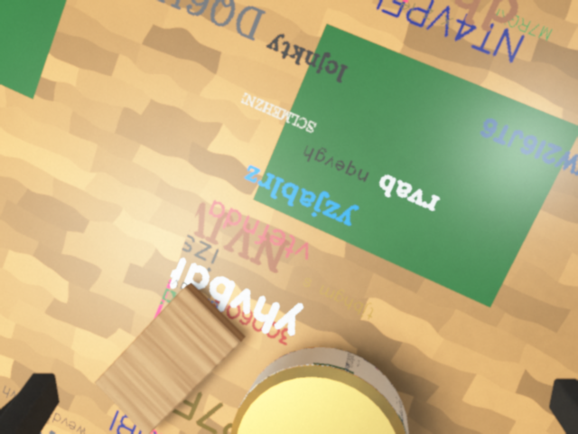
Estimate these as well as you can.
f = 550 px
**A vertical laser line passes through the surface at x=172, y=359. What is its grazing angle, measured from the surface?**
90 deg

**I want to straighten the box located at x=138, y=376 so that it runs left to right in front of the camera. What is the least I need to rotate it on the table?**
46 deg

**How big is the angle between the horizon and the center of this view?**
79 deg

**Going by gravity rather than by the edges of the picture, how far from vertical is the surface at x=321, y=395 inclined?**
90 deg

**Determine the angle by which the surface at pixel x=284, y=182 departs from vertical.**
90 deg

